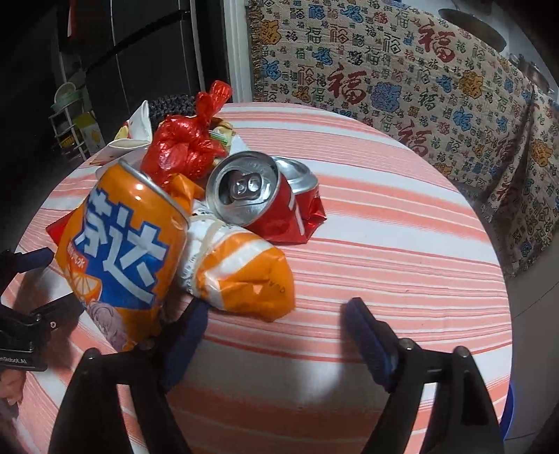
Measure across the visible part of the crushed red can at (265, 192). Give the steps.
Physical size ~ 8.7 cm
Edges: (212, 170), (326, 219)
Apparent size = sqrt((326 - 212)**2 + (219 - 170)**2) = 124 px
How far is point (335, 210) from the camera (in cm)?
16.7
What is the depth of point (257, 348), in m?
0.104
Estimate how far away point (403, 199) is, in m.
0.177
